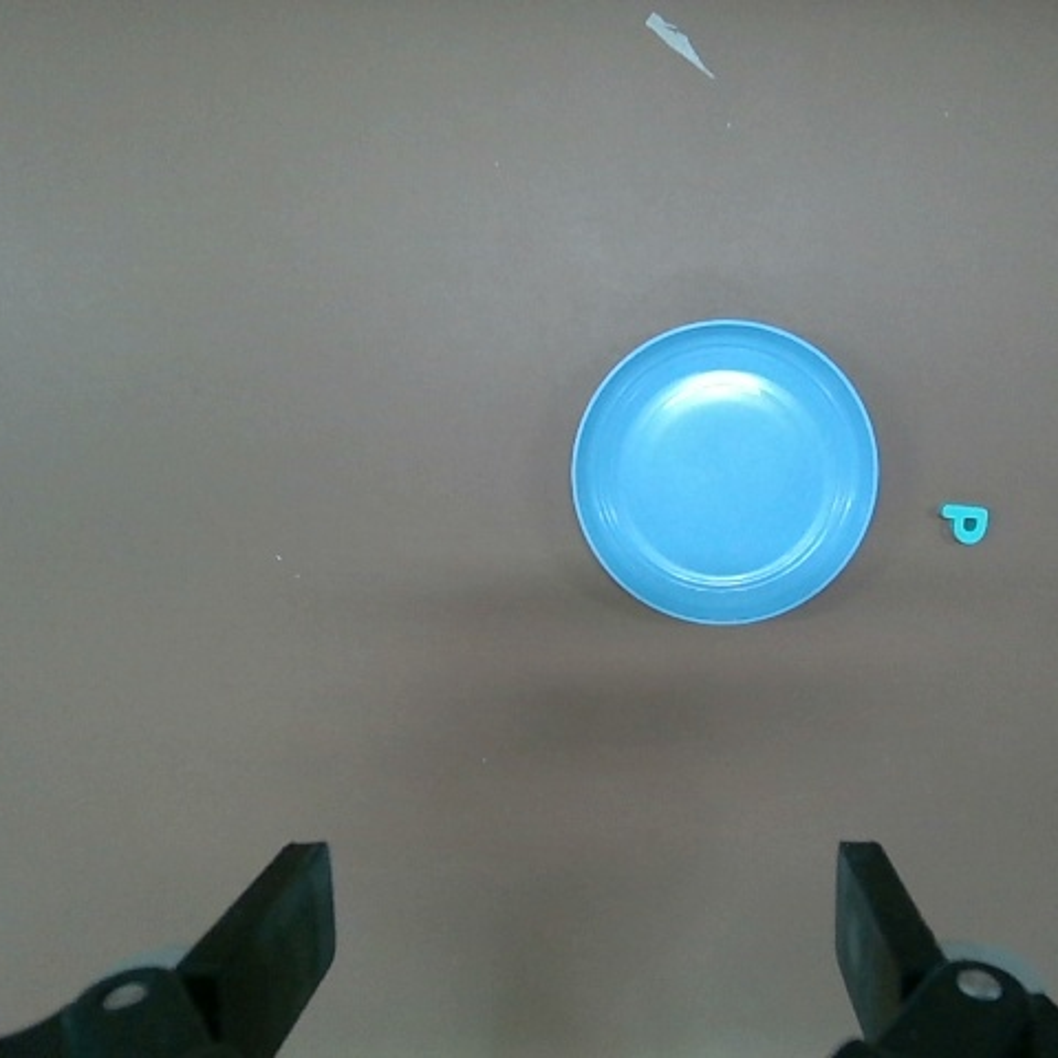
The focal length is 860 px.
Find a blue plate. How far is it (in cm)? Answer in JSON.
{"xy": [726, 463], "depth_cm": 56.8}
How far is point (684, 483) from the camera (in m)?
0.57
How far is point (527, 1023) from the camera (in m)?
0.65
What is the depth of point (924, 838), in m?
0.61
